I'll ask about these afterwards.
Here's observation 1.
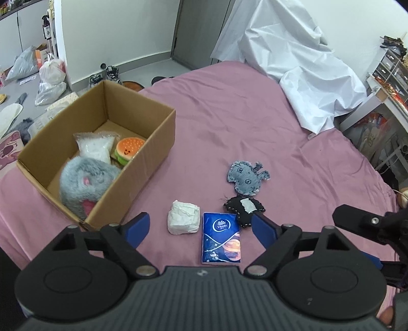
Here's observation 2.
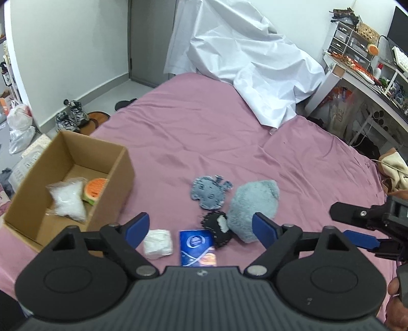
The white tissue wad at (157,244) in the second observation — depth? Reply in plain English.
From the lens, the white tissue wad at (157,244) in the second observation is about 25.5 cm away.
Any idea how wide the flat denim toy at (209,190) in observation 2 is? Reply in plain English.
The physical width of the flat denim toy at (209,190) in observation 2 comes out to 6.4 cm.
